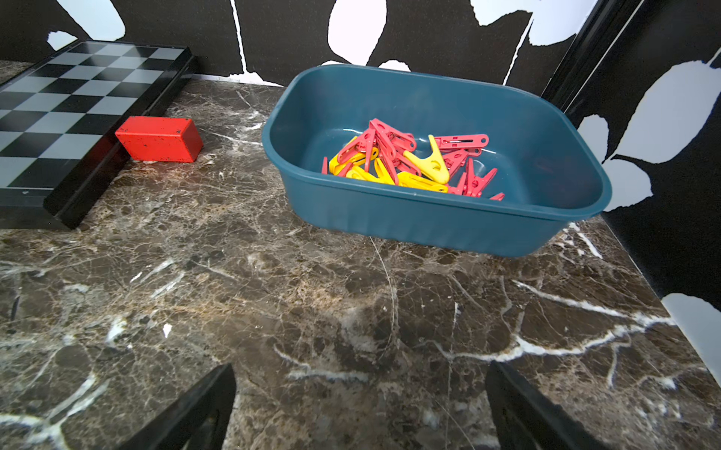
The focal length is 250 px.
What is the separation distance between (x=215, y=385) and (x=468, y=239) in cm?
17.8

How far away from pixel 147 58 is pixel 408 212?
14.87 inches

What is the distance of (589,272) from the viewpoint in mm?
213

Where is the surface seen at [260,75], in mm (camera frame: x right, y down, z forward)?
(-148, -224, 392)

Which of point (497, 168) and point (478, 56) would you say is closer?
point (497, 168)

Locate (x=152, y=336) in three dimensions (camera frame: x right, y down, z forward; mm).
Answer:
(-128, 62, 159)

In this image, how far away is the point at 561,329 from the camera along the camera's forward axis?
18.2 centimetres

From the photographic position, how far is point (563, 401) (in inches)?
6.09

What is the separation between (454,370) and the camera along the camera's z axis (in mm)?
160

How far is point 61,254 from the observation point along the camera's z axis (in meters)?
0.19

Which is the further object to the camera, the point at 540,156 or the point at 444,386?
the point at 540,156

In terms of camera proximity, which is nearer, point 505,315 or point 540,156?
point 505,315

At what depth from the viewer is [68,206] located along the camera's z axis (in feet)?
0.63

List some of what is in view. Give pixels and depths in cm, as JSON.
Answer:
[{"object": "checkered board", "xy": [70, 105], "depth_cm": 24.4}, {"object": "clothespins", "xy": [410, 164], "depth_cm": 25.7}, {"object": "storage box", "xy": [429, 229], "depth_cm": 19.2}, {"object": "small red block", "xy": [160, 137], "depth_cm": 23.4}]

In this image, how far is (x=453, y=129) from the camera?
0.28 m

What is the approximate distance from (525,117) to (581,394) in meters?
0.23

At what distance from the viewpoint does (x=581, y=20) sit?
1.074 feet

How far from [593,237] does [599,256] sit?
21 mm
